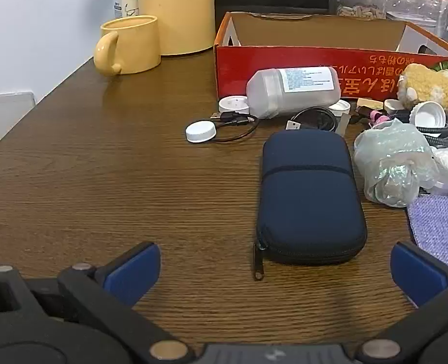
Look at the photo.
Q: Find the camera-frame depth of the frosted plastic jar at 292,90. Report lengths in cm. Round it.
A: 34 cm
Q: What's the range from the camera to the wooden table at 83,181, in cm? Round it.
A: 31 cm
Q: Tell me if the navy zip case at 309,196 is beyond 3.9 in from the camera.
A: yes
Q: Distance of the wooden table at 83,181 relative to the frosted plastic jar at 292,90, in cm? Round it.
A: 21 cm
